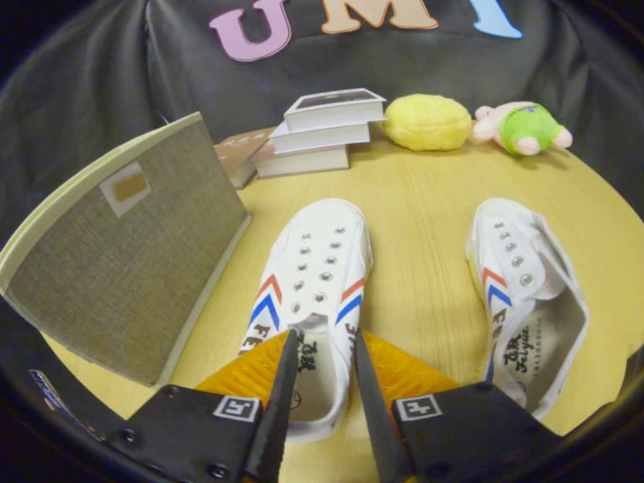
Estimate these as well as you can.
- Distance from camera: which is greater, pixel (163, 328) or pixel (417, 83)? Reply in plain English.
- That's pixel (417, 83).
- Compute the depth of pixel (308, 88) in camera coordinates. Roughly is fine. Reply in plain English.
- Close to 30 in.
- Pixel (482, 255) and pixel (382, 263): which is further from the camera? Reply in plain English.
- Probably pixel (382, 263).
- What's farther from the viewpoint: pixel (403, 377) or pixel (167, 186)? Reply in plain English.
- Pixel (167, 186) is the farther one.
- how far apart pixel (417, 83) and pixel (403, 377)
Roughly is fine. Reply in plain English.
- Estimated: 36 in.
